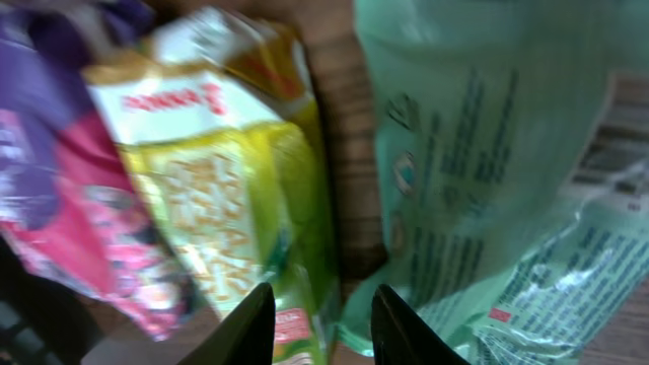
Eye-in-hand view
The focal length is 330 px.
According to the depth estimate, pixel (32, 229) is 115 millimetres from the camera.
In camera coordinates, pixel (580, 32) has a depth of 75 millimetres.
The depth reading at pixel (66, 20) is 90 millimetres.
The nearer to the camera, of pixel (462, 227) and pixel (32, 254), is pixel (462, 227).
